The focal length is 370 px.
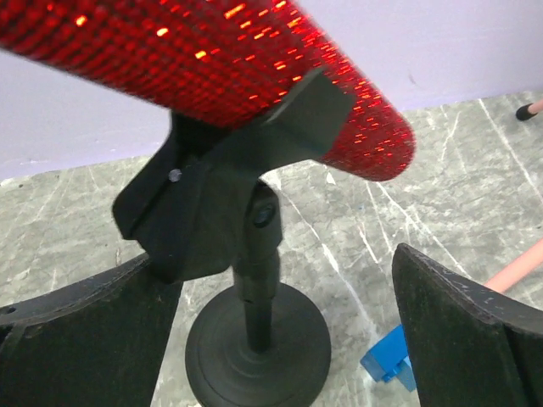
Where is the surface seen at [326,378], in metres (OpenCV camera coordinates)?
(0.041, 0.132, 0.271)

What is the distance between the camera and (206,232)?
0.111m

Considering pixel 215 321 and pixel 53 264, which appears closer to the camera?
pixel 215 321

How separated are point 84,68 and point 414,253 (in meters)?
0.107

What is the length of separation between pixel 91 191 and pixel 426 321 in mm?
365

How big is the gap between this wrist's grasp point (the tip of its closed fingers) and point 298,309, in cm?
15.8

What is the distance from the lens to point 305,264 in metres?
0.334

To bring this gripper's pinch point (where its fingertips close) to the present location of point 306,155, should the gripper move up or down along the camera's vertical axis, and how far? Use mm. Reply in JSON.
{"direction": "up", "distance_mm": 33}

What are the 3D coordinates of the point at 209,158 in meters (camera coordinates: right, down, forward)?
(-0.017, -0.012, 0.101)

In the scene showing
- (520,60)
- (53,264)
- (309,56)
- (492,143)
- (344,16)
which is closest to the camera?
(309,56)

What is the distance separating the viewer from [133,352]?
10.8 centimetres

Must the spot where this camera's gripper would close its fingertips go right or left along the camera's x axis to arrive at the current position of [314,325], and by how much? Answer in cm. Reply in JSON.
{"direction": "right", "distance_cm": 2.7}

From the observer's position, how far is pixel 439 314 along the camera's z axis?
3.69 inches

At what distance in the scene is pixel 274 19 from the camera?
8.7 cm

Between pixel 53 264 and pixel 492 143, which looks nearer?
pixel 53 264

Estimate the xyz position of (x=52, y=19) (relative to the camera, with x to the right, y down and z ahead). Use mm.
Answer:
(-36, -31, 64)

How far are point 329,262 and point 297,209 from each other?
68 mm

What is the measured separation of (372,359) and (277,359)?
0.225 feet

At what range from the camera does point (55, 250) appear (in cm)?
34.2

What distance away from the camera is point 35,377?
0.230ft

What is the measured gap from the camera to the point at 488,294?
8.8 cm

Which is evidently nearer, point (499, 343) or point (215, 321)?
point (499, 343)

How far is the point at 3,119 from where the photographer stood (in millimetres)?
355

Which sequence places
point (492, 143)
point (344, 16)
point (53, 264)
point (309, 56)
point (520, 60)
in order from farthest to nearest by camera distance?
point (520, 60) → point (492, 143) → point (344, 16) → point (53, 264) → point (309, 56)

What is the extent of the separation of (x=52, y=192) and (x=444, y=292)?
1.296ft

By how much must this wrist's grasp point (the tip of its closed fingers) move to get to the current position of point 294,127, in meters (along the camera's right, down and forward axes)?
(-0.001, -0.039, -0.048)
